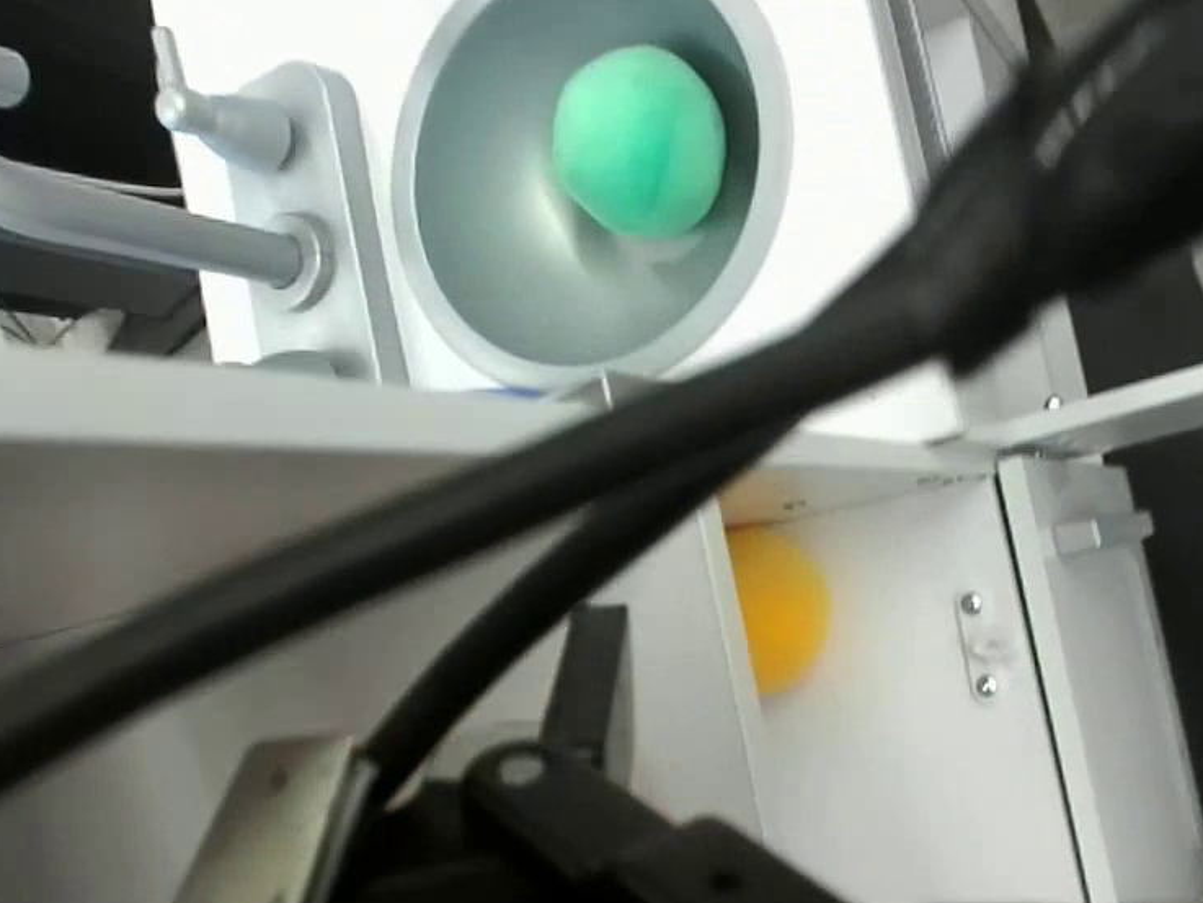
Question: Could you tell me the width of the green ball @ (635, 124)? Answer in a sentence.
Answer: The real-world width of the green ball @ (635, 124) is close to 6.2 cm.

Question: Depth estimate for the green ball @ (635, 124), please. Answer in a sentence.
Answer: From where the picture was taken, the green ball @ (635, 124) is about 41.8 cm away.

